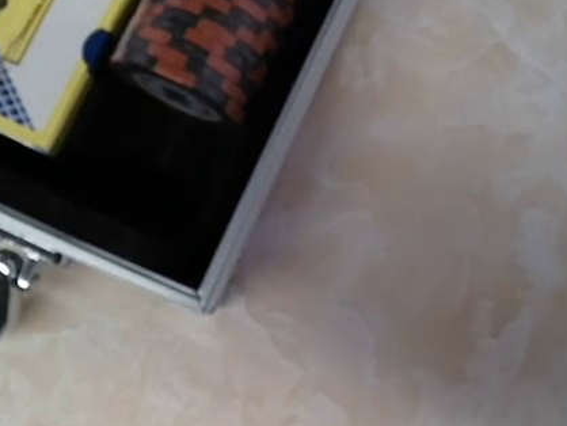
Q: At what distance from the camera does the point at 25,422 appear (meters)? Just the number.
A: 0.194
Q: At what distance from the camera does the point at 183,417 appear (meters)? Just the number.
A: 0.196
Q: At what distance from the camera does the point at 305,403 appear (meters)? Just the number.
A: 0.198
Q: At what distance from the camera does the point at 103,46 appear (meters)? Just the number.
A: 0.185
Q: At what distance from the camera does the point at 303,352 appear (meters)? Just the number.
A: 0.200
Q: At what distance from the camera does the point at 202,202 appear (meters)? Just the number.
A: 0.186
